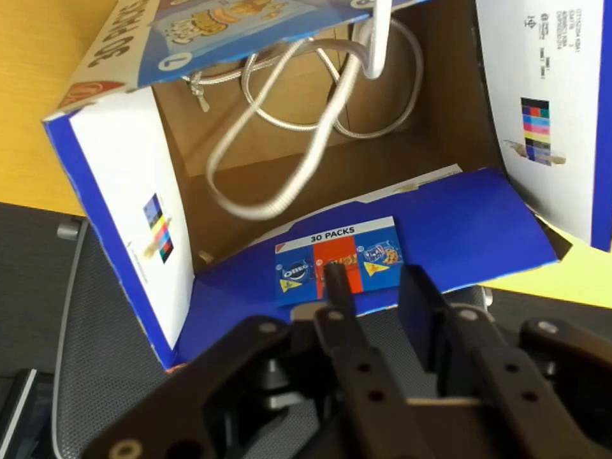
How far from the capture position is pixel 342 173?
16.54 inches

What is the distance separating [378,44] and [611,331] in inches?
112.55

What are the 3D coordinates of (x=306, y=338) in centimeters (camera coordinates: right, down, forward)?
(0.0, 2.9, 12.5)

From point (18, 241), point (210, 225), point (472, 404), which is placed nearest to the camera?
point (472, 404)

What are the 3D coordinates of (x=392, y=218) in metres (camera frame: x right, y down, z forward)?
(0.056, -0.007, 0.305)

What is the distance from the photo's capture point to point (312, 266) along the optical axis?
30.0cm

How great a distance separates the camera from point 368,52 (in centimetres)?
19.7

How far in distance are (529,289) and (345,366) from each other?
62.3 centimetres

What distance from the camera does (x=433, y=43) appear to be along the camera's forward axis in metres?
0.39

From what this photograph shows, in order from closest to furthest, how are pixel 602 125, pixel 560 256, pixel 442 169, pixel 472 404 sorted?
pixel 472 404, pixel 602 125, pixel 560 256, pixel 442 169

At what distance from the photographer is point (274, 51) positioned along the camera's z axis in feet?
1.31

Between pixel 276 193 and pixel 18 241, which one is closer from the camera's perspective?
pixel 276 193

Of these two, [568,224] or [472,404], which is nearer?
[472,404]

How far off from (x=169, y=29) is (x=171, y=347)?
0.18 m

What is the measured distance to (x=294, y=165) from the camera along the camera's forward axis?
1.453 feet

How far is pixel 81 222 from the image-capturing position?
1.591ft

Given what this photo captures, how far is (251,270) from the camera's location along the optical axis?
0.32 metres

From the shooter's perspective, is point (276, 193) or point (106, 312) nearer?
point (276, 193)

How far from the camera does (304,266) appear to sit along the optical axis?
302mm

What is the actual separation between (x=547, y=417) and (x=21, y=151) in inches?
18.45

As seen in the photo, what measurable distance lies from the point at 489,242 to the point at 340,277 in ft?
0.51

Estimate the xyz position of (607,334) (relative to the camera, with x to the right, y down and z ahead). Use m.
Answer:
(1.589, 0.554, 2.519)

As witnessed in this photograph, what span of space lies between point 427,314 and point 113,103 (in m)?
0.16
